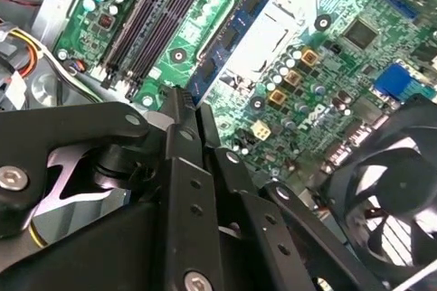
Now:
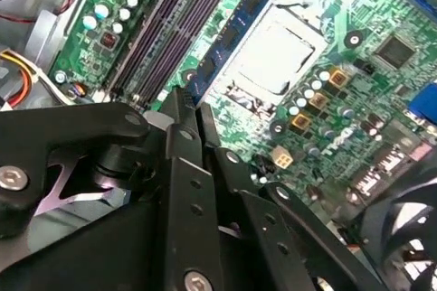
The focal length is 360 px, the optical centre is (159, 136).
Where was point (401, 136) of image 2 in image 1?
[367, 111]
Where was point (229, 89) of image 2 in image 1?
hidden
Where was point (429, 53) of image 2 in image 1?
[390, 36]
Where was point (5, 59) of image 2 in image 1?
[15, 36]
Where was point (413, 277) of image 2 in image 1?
[371, 229]
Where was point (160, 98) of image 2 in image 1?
[151, 75]
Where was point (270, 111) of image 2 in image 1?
[249, 87]
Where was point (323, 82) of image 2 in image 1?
[296, 61]
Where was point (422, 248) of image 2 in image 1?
[378, 203]
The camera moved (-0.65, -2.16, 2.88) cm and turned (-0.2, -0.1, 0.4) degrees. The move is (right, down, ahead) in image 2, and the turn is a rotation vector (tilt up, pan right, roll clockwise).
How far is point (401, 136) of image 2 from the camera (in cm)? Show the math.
Match in image 1: (367, 111)
Lens distortion: small
Without the rotation = (367, 111) rotated by (0.2, 0.1, -0.4) degrees = (368, 108)
Parallax in x = 368 − 401 = -33 px
Pixels from centre = 368 − 159 = 209 px
Depth = (focal length × move right − pixels from centre × move ahead) ÷ parallax = (360 × (-0.65) − 209 × 2.88) ÷ (-33) = (-234 − 601.92) ÷ (-33) = -835.92 ÷ (-33) = 25.3 cm
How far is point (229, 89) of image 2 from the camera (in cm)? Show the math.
Match in image 1: hidden, so can't triangulate
Depth by eye ≈ 23.8 cm
